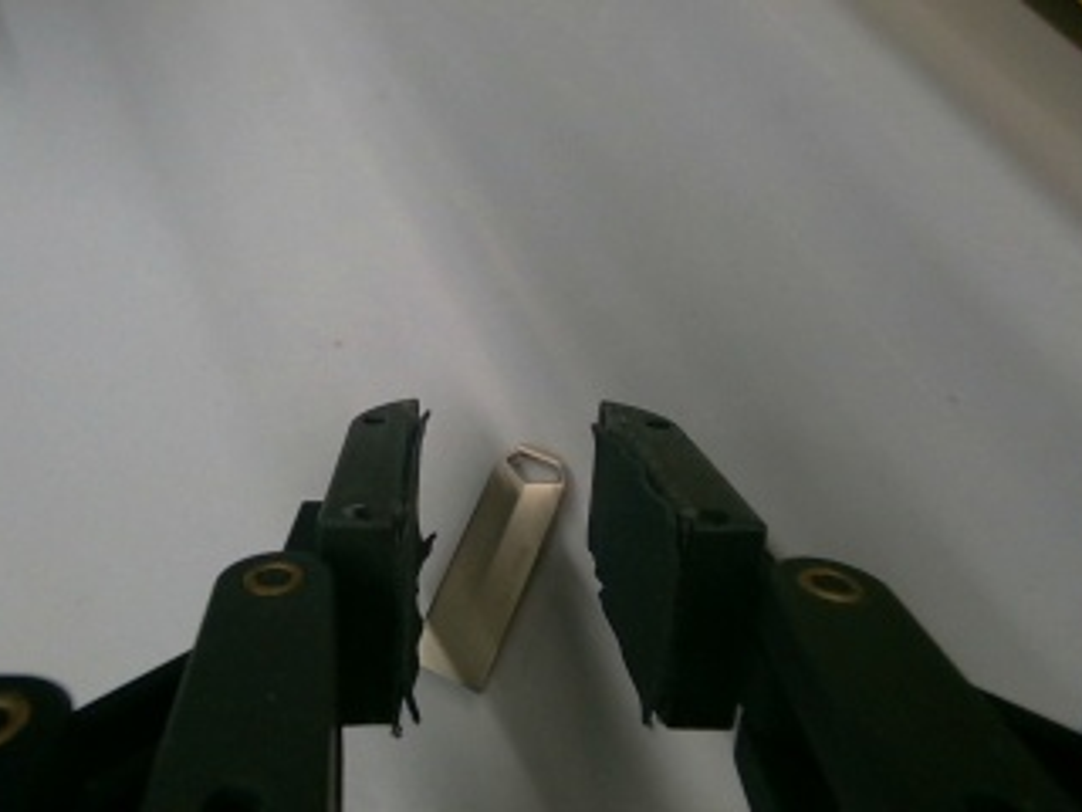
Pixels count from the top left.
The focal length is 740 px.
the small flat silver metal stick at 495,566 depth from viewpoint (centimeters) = 11
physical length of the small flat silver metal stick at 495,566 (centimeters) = 4
